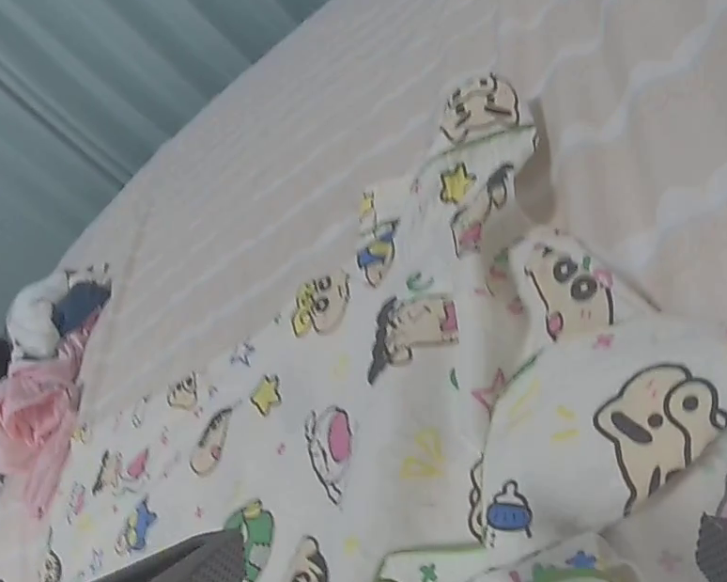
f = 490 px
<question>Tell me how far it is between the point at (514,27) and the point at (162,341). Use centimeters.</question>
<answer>43.6 cm</answer>
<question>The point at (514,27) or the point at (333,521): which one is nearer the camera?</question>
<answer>The point at (333,521)</answer>
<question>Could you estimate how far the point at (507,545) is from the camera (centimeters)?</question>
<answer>14.5 cm</answer>
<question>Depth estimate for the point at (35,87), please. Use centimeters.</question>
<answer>141.6 cm</answer>
